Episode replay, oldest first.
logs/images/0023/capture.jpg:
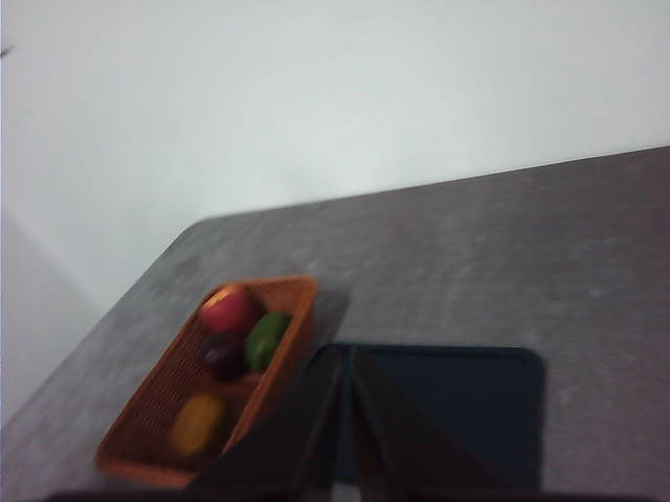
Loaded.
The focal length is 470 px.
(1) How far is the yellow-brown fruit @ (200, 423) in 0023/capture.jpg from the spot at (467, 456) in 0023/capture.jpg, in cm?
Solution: around 49.9 cm
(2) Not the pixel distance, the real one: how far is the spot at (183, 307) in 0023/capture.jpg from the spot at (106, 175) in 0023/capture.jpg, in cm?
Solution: around 47.1 cm
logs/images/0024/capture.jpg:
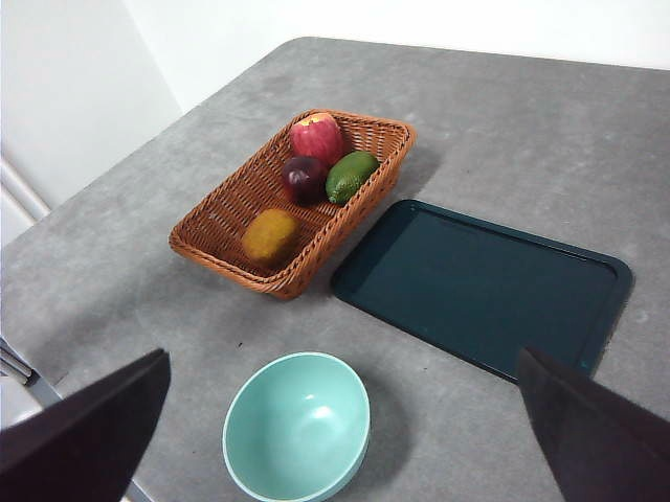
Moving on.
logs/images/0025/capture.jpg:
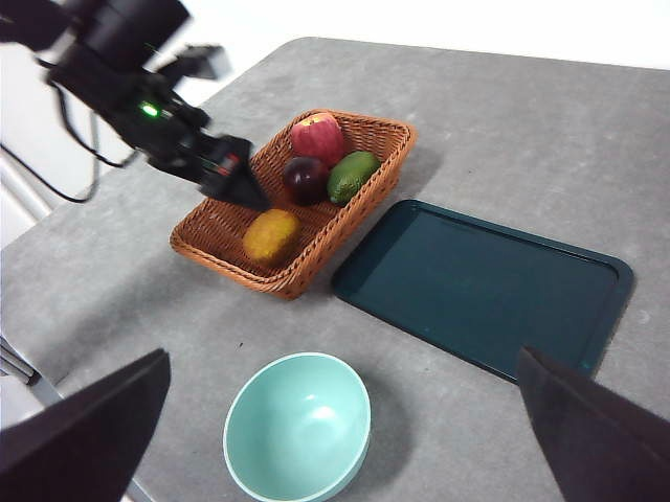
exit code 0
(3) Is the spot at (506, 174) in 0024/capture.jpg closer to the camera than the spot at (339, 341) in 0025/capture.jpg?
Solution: no
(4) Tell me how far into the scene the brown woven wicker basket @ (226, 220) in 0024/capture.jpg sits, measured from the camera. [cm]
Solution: around 60.5 cm
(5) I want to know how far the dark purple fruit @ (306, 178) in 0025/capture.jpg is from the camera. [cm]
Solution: around 57.7 cm
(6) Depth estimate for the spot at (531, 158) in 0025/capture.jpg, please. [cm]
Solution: around 59.3 cm
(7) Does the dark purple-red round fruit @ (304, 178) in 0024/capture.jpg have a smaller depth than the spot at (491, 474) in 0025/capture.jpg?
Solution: no
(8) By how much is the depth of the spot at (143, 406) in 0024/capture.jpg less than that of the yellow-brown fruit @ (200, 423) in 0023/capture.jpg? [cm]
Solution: 40.6 cm
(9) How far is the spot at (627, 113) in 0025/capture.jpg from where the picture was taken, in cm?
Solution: around 60.8 cm
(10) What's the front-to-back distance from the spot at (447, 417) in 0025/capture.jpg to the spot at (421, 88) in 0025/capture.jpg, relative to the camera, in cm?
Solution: around 36.7 cm
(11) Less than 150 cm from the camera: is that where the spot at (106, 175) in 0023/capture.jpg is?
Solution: yes
